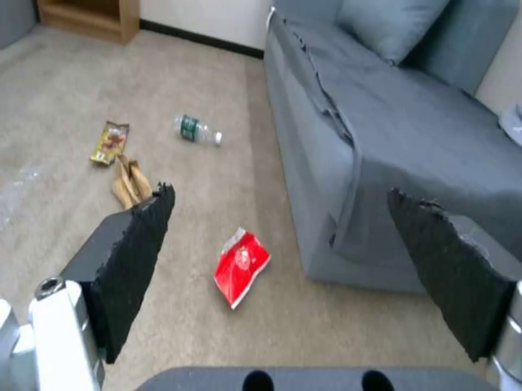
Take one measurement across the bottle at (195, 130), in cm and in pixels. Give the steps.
Physical size ≈ 17.3 cm
Edge pixels: (174, 123), (221, 139)
Size in pixels = √((221 - 174)² + (139 - 123)²) = 50 px
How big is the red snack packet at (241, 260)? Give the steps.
Physical size ≈ 14.0 cm
Edge pixels: (221, 290), (257, 239)
Size in pixels = √((257 - 221)² + (290 - 239)²) = 62 px
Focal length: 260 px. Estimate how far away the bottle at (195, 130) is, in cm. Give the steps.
Distance from the camera = focal length × physical size / size in pixels = 260 × 17.3 / 50 = 90.0 cm
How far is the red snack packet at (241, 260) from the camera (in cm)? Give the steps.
Distance from the camera = focal length × physical size / size in pixels = 260 × 14.0 / 62 = 58.7 cm
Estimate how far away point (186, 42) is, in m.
1.699
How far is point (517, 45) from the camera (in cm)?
95.9
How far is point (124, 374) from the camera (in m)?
0.459
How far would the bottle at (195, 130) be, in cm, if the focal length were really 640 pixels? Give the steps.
Distance from the camera = focal length × physical size / size in pixels = 640 × 17.3 / 50 = 221.4 cm
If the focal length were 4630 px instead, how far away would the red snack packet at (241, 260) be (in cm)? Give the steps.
Distance from the camera = focal length × physical size / size in pixels = 4630 × 14.0 / 62 = 1045.5 cm
